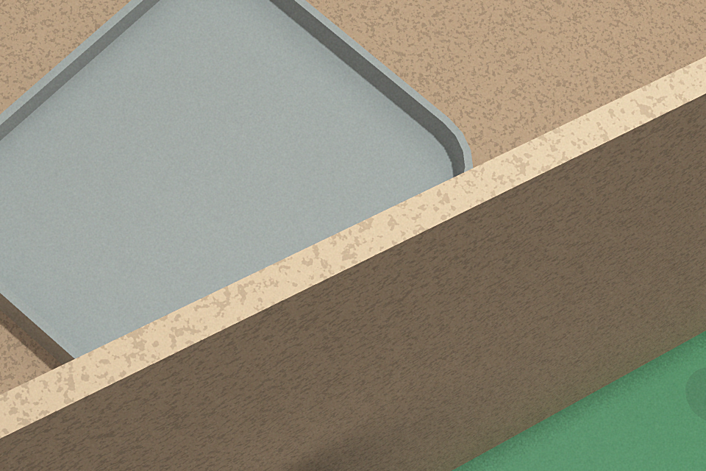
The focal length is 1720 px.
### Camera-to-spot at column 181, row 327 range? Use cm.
23.0

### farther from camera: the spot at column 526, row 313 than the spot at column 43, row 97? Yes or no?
no

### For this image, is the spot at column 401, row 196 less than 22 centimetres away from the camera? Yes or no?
no

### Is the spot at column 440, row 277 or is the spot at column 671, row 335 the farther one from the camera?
spot at column 671, row 335

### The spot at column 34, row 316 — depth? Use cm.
44.3

